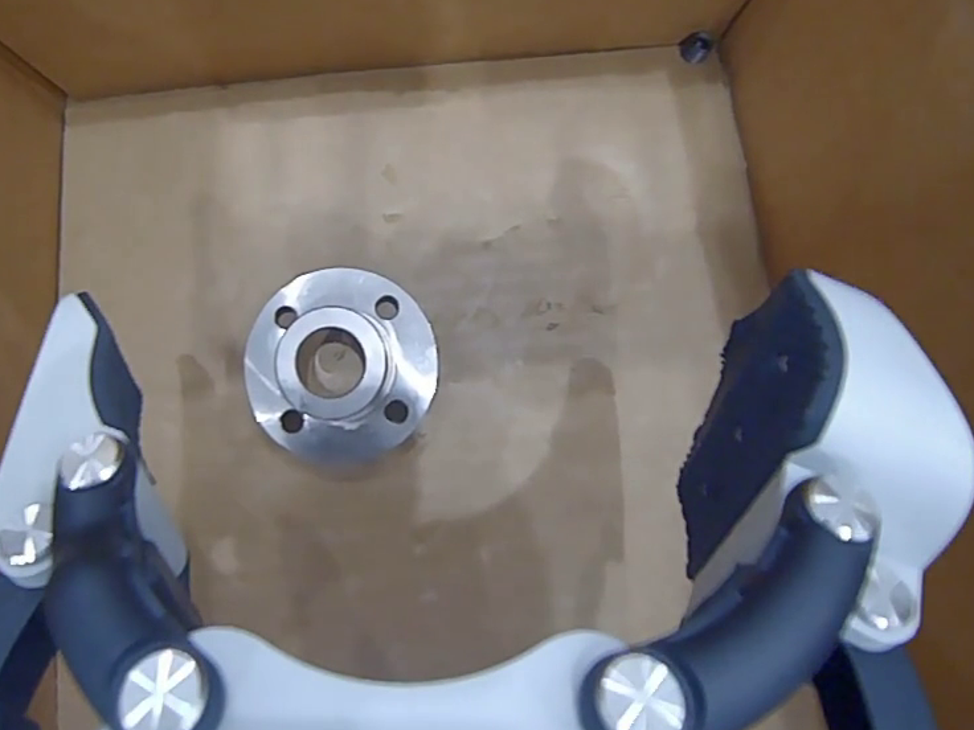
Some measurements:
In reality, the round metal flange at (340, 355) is 2.2 inches wide.
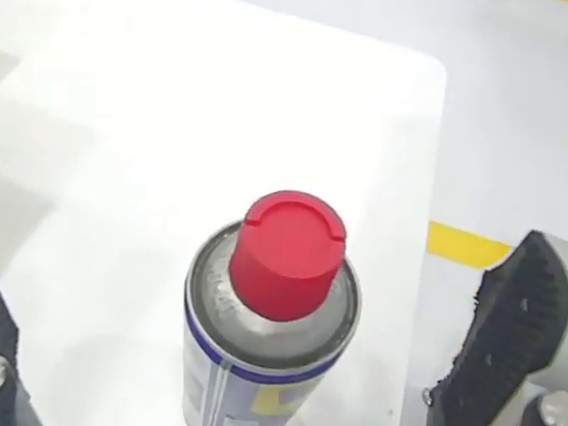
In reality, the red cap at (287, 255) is 1.2 inches wide.
